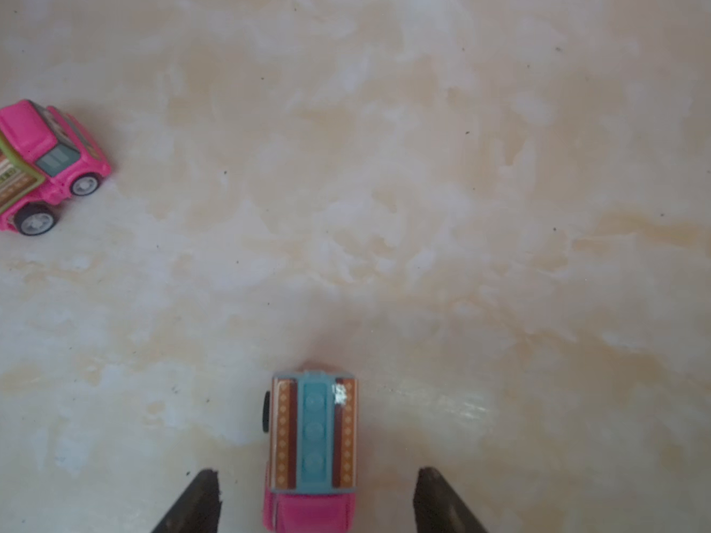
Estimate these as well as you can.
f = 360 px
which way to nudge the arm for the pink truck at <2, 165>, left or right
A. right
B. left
B
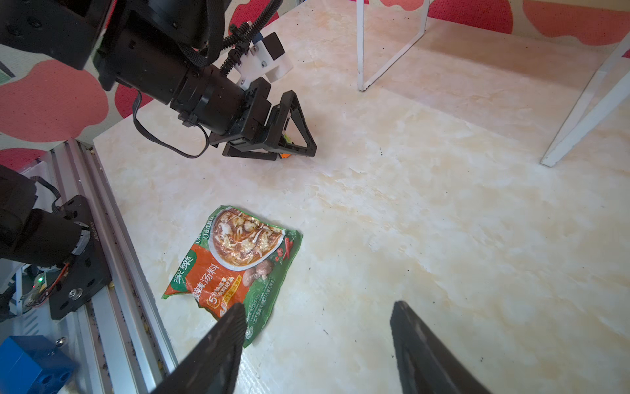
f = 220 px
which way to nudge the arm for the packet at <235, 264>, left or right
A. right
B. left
B
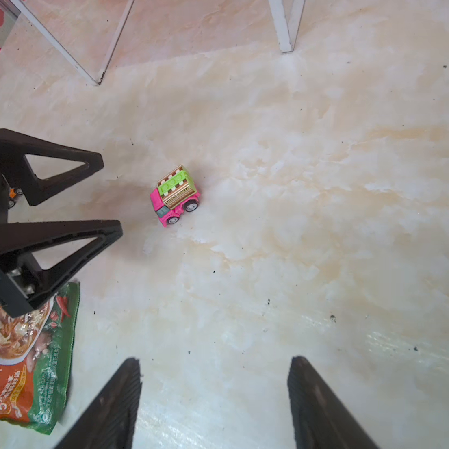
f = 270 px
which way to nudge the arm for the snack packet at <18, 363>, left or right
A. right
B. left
B
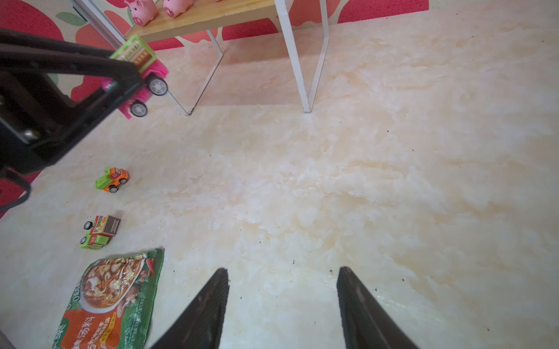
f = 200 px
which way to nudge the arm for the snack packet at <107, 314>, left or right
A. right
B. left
B
